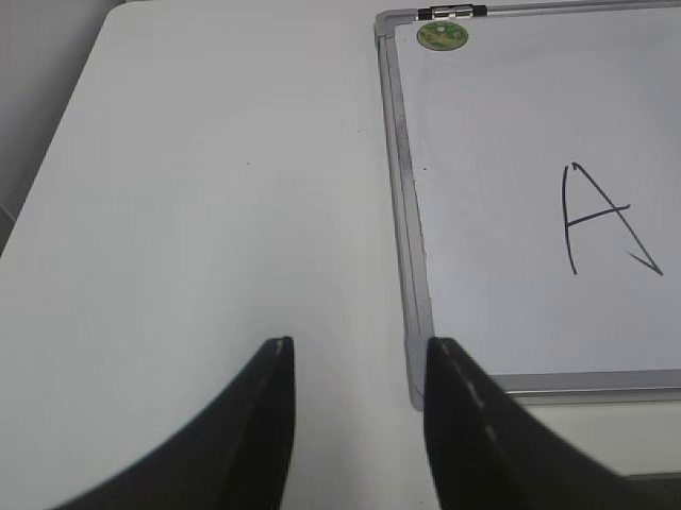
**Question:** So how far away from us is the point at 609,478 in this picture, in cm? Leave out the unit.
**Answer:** 6.8

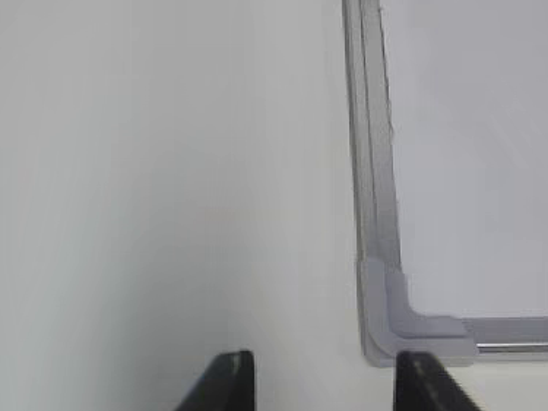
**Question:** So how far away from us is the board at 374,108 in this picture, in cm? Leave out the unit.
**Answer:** 37.5

